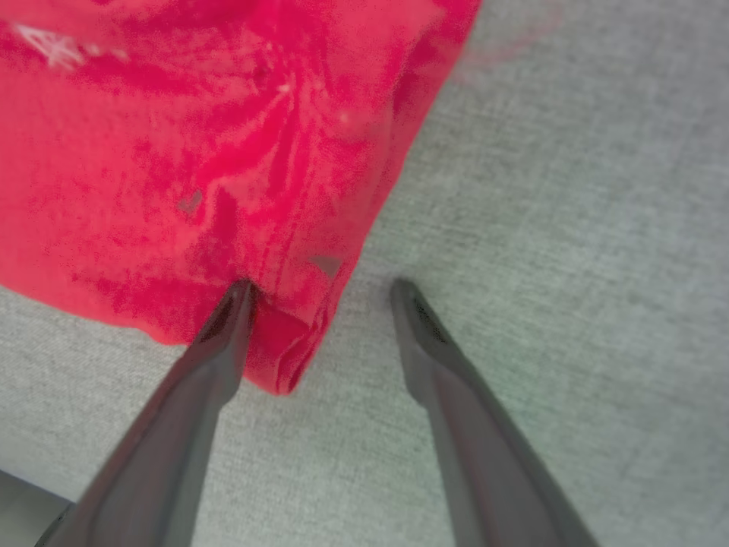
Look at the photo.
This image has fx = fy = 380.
(1) From the camera, how far is the red cloth at 61,153?
Solution: 0.080 metres
(2) Does the gap between the lens and the spot at 692,302 exceed 0.06 metres? (yes/no)
Solution: yes
(3) Depth of the spot at 52,356 from the viewer?
Solution: 0.106 metres
(4) From where this photo was taken, how far away is the spot at 106,227?
Solution: 0.087 metres
(5) Looking at this photo, what's the depth of the spot at 632,28?
Solution: 0.073 metres
(6) Find the depth of the spot at 356,188.
Solution: 0.079 metres
(7) What's the range from the camera to the spot at 699,264?
Solution: 0.088 metres
(8) How far into the scene is the spot at 553,28, counting from the camera?
Solution: 0.073 metres
